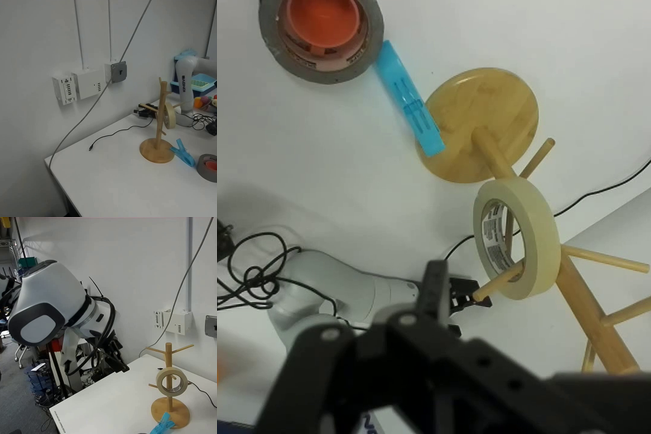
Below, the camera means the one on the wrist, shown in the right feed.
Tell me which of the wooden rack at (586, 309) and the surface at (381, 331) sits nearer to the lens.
surface at (381, 331)
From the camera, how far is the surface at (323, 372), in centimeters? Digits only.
9.8
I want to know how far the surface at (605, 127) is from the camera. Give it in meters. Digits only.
0.628
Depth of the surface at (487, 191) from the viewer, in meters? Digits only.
0.418
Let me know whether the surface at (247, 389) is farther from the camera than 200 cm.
No
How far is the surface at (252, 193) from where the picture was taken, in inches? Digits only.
21.6
